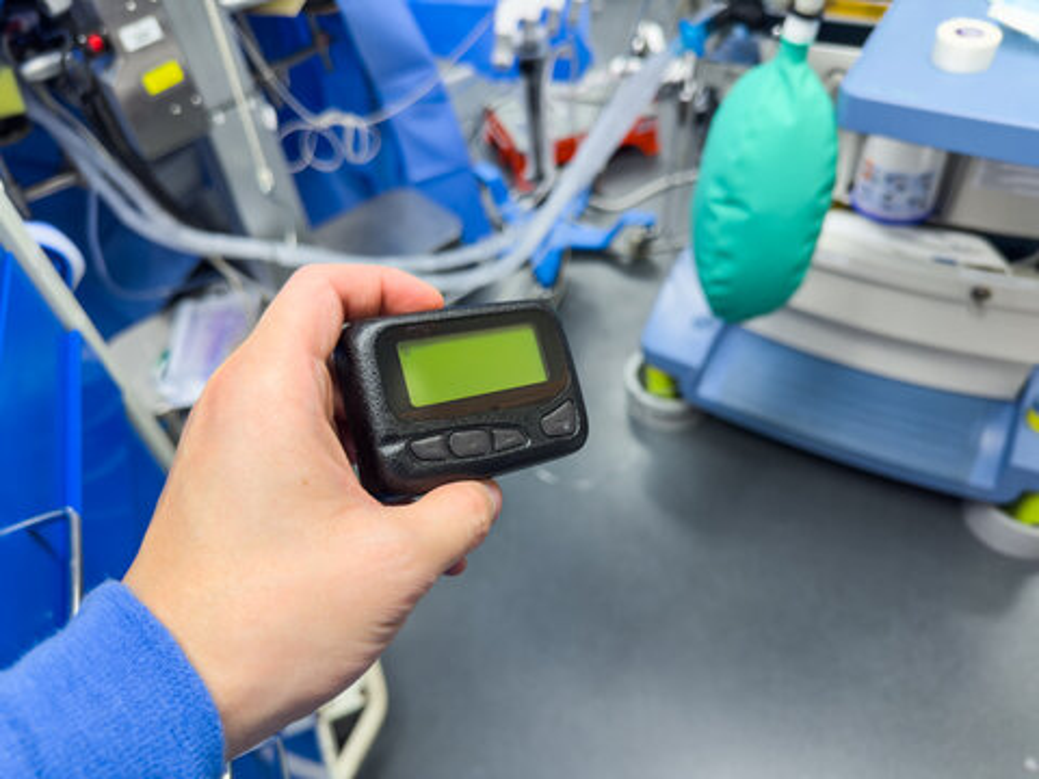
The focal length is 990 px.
the camera and the green breathing bag at x=765, y=187 more than 1800 millimeters apart? Reply YES or NO.
NO
If I'm looking through this camera, how far away is the white roll of tape? Give it in millimetres.
753
What's the depth to the spot at x=198, y=511? Give it in millimetres.
604
how far is it the white plastic container at x=897, y=180 to the white roll of tape at x=966, y=46
Give it in millimetres.
313
Can you tell how far the spot at x=226, y=632 is from the camera? Give it in millimetres.
584
